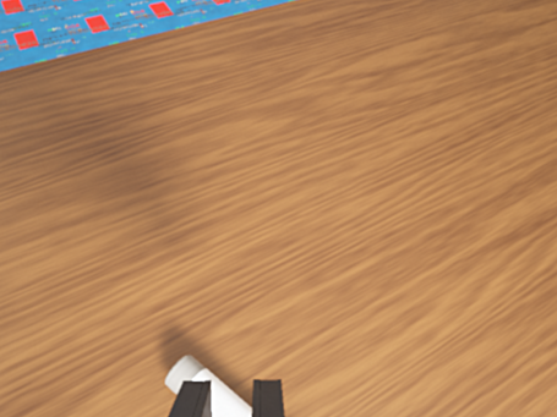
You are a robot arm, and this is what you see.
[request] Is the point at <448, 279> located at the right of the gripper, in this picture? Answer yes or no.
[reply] Yes.
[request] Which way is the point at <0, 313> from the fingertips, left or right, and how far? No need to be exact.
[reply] 145 mm left.
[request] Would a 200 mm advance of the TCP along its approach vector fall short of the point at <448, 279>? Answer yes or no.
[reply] No.
